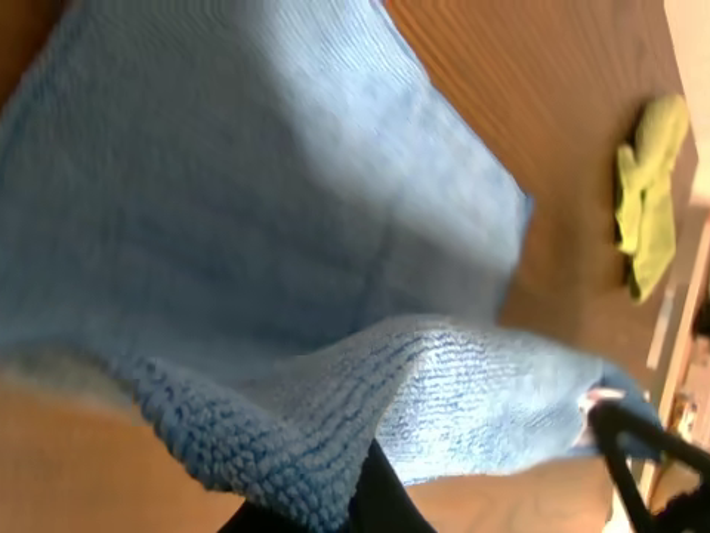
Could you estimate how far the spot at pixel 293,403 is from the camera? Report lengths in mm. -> 84mm.
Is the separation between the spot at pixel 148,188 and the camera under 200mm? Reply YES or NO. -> YES.
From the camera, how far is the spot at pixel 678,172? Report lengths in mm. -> 746mm.
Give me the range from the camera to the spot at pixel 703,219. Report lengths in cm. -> 111.1cm.
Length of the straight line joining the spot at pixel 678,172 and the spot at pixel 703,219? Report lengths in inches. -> 18.4in.
